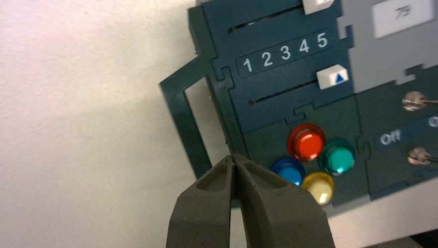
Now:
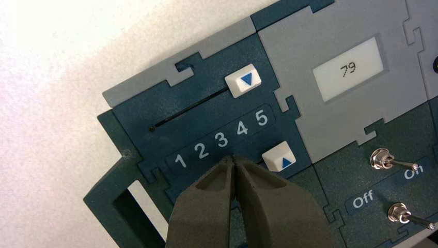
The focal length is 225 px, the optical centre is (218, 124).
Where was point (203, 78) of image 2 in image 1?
out of view
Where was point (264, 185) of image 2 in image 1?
on the gripper
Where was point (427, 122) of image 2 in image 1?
out of view
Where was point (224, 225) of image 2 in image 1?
on the gripper
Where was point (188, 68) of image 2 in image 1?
out of view
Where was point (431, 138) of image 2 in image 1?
out of view
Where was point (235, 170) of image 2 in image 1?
on the gripper
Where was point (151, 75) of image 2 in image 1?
out of view
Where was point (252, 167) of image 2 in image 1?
on the gripper
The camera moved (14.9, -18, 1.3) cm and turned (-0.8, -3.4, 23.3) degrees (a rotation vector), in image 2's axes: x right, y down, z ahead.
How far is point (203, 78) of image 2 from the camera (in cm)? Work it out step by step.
Match in image 1: out of view, so can't triangulate
Depth ≈ 14.6 cm
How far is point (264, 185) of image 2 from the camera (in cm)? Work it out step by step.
Match in image 1: it moves with the camera, so can't triangulate
Depth ≈ 9.6 cm
